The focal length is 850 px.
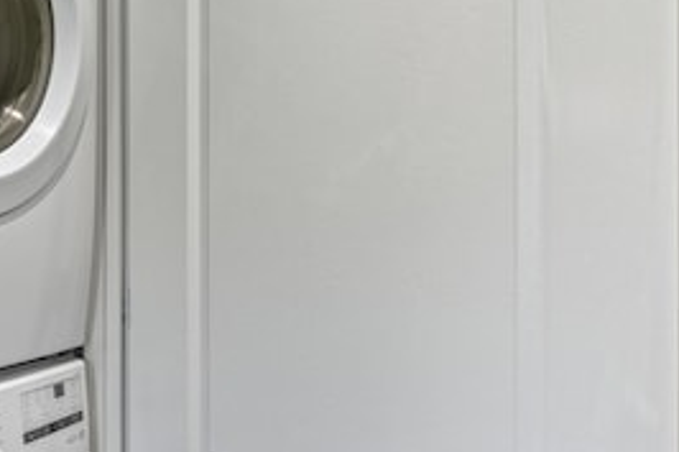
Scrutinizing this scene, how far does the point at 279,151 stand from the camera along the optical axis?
120 centimetres

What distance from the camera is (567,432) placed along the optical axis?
99cm

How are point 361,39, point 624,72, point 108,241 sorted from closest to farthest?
point 624,72, point 361,39, point 108,241

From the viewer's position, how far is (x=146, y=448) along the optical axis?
4.53ft

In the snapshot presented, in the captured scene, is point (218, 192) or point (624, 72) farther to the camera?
point (218, 192)

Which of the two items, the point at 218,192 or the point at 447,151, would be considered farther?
the point at 218,192

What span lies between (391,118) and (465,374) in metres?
0.33

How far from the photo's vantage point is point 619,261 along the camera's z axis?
3.13 feet

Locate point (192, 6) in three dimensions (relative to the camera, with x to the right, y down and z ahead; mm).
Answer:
(-229, -339, 1278)

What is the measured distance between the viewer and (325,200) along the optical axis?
116 centimetres

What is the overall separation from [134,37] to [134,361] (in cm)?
54

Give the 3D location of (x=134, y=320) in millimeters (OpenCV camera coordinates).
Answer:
(-343, 156, 1375)

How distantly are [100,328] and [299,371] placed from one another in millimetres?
416

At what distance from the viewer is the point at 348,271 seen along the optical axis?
3.75ft

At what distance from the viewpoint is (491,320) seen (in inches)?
41.0

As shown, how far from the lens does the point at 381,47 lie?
1.11m

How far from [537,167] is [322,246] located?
310mm

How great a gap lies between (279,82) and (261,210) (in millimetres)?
184

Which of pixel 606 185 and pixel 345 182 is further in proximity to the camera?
pixel 345 182

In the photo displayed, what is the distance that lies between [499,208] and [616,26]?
24cm

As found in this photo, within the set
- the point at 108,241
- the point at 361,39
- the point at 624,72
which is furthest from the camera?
the point at 108,241

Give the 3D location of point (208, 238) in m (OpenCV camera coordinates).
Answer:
(-0.20, 0.02, 1.28)

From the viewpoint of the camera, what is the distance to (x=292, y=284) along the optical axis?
119 cm
